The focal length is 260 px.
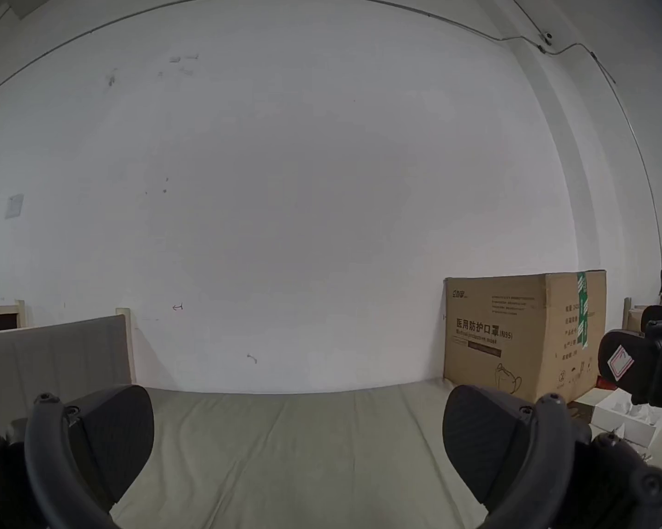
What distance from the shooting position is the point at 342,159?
1193mm

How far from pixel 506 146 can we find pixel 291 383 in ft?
6.182

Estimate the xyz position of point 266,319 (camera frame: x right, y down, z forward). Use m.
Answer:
(-0.273, 0.237, 1.075)

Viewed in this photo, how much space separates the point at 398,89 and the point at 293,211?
987 mm

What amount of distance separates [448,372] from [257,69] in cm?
188.5

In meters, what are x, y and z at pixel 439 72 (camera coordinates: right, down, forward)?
(0.758, -1.259, 1.355)

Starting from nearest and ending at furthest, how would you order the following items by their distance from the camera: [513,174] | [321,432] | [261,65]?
[321,432] → [261,65] → [513,174]

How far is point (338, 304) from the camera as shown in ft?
3.729

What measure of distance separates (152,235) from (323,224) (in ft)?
2.598

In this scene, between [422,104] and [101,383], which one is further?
[422,104]

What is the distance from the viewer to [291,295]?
3.619 feet

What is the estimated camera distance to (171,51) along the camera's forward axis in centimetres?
107.7

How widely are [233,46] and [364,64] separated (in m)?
0.803

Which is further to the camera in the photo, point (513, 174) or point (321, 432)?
point (513, 174)

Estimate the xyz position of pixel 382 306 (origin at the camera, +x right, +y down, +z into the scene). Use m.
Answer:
(0.235, 0.187, 1.173)

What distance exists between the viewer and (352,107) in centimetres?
122.9

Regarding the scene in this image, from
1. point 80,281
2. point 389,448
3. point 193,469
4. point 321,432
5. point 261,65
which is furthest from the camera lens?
point 261,65

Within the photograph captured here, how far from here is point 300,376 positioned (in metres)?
1.079

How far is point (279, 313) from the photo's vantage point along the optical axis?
1.088 metres

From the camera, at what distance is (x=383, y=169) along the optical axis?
48.26 inches

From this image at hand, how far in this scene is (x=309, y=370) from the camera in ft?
3.572

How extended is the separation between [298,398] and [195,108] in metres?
1.493

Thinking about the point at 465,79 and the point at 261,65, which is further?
the point at 465,79
